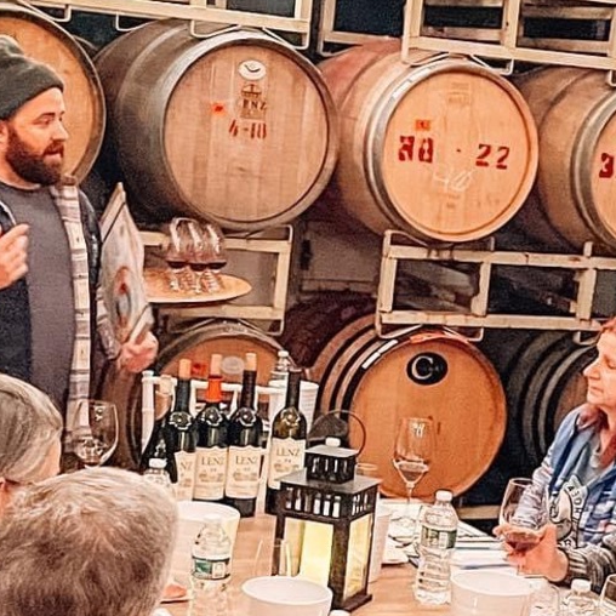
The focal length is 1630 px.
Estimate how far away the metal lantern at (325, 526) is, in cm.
326.4
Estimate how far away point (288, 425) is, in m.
4.06
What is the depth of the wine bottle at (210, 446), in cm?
407.8
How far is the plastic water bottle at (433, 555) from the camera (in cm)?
360.5
